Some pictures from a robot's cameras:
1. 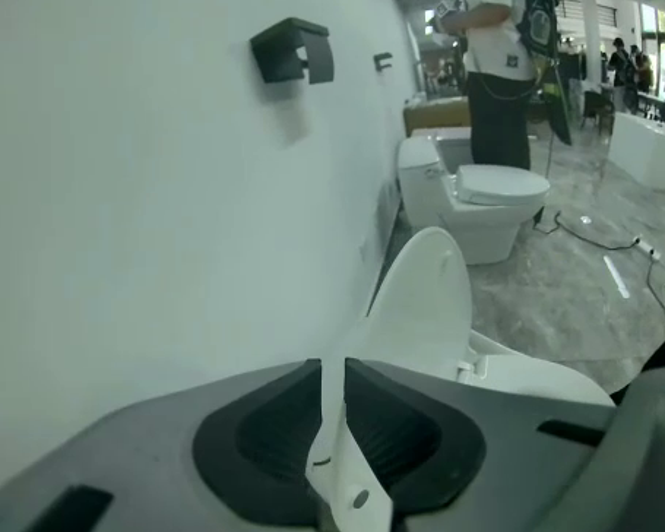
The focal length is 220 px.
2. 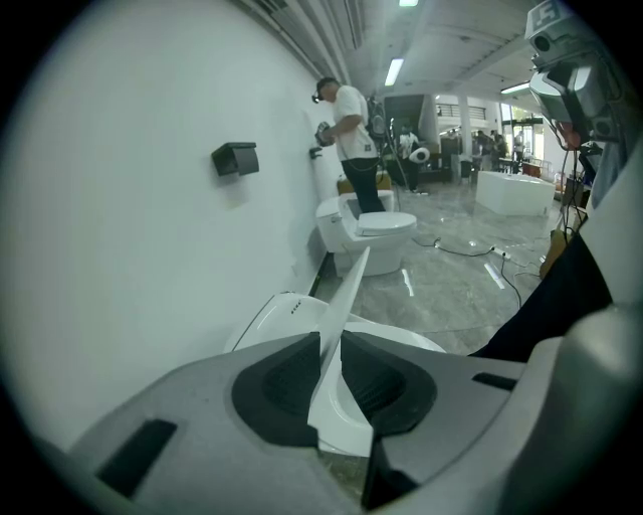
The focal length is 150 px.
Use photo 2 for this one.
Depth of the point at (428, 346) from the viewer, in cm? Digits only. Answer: 35.2
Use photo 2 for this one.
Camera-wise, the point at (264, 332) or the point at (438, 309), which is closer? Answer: point at (264, 332)
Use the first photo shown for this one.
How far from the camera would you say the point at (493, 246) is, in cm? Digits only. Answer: 101.1
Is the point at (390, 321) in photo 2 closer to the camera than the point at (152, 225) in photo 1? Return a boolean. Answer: False
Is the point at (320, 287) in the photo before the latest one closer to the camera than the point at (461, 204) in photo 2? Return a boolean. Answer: True
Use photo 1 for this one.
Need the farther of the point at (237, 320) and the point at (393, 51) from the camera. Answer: point at (393, 51)
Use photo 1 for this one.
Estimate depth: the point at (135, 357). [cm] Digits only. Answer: 21.0
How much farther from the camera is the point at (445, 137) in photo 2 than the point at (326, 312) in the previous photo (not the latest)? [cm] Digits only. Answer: 252.7
